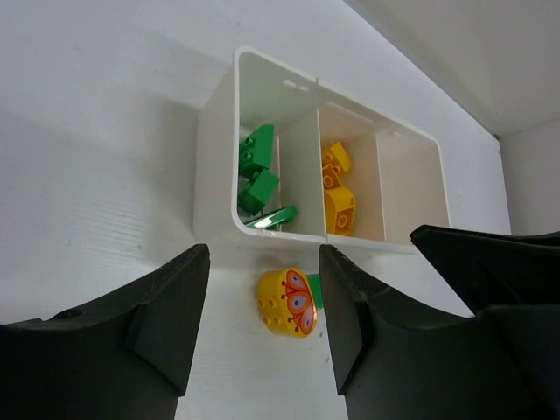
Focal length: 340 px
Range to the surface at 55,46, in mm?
256 millimeters
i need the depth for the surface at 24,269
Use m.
0.216 meters
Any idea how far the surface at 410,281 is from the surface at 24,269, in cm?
43.4 centimeters
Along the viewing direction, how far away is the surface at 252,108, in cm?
31.8 centimeters
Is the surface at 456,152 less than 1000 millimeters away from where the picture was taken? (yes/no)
Yes
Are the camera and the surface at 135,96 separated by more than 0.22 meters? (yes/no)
Yes
